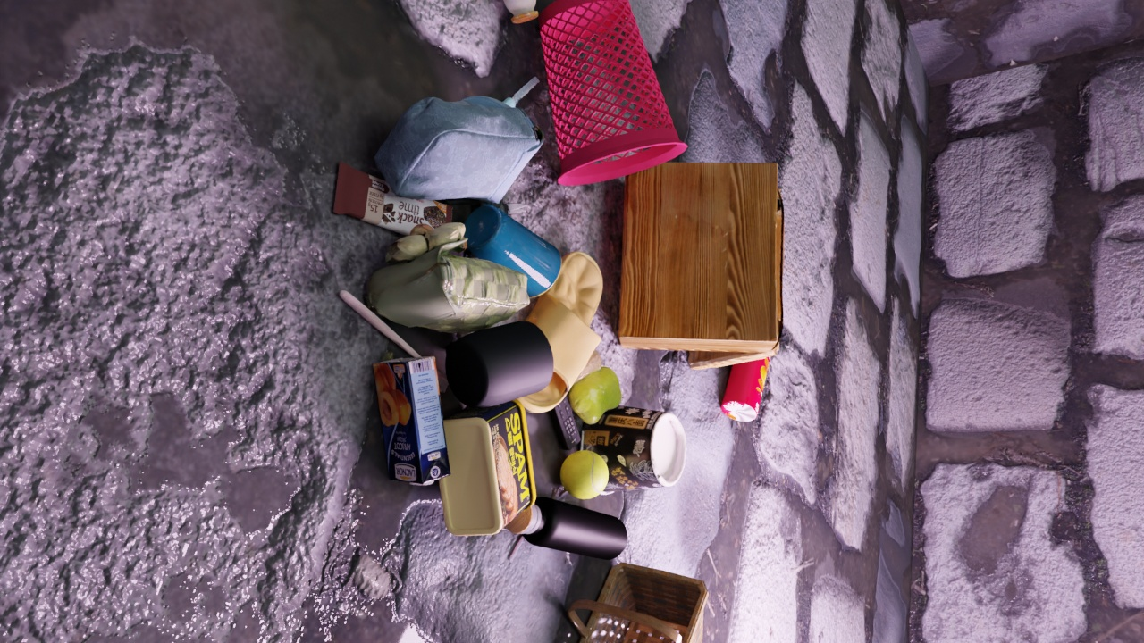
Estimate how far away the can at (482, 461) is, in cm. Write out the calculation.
Edges: (488, 407), (488, 535)
True size ≈ 14.4 cm
Size in the image = 535 − 407 = 128 px
Focal length ≈ 820 px
Depth = focal length × true size ÷ size in the image = 820 × 14.4 ÷ 128 = 92.2 cm
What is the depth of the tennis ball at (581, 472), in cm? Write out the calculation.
Edges: (583, 450), (583, 500)
True size ≈ 6.8 cm
Size in the image = 500 − 450 = 50 px
Depth = focal length × true size ÷ size in the image = 820 × 6.8 ÷ 50 = 111.5 cm
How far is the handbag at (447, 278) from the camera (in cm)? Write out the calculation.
Edges: (366, 282), (526, 282)
True size ≈ 17.7 cm
Size in the image = 526 − 366 = 160 px
Depth = focal length × true size ÷ size in the image = 820 × 17.7 ÷ 160 = 90.7 cm
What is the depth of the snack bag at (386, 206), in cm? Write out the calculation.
Edges: (336, 172), (454, 219)
True size ≈ 13.9 cm
Size in the image = √((454 − 336)² + (219 − 172)²) = 127 px
Depth = focal length × true size ÷ size in the image = 820 × 13.9 ÷ 127 = 89.7 cm
